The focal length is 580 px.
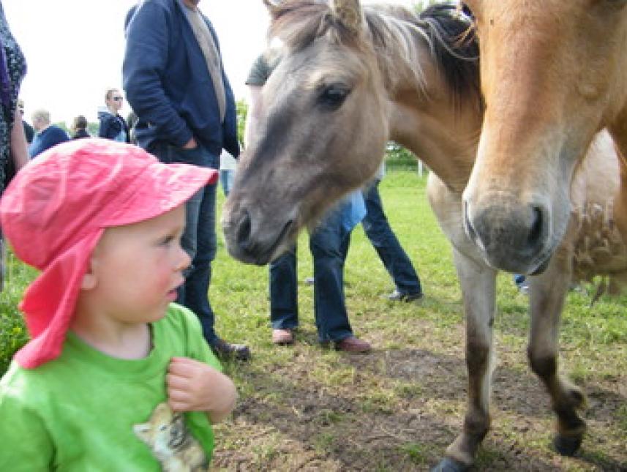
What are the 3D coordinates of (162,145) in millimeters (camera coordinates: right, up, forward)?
(-870, 521, 3330)

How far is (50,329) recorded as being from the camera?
3.81 ft

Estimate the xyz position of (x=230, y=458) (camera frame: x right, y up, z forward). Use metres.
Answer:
(-0.39, -1.04, 2.72)

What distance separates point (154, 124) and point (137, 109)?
118mm

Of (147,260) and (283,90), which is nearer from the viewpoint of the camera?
(147,260)

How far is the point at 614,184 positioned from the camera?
2887 millimetres

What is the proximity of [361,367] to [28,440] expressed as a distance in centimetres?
288

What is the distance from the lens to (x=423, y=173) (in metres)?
26.4

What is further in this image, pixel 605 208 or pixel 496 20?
pixel 605 208

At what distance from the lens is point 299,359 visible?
155 inches

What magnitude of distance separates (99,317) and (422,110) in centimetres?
184

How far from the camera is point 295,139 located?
2484mm

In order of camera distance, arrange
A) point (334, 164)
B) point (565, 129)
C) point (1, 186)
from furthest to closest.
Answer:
point (334, 164), point (1, 186), point (565, 129)

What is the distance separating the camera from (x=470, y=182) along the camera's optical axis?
158 centimetres

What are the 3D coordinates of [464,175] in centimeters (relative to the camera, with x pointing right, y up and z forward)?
(69, 27, 265)

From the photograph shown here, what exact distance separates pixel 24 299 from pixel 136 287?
0.22m

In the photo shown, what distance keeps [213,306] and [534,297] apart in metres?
3.16

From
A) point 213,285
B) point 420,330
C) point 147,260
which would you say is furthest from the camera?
point 213,285

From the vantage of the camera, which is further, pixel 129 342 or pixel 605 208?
pixel 605 208

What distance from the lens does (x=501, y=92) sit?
153 centimetres

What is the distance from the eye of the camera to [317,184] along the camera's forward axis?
8.41ft

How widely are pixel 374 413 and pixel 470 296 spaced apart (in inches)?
34.2

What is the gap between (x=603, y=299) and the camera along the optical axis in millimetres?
5172
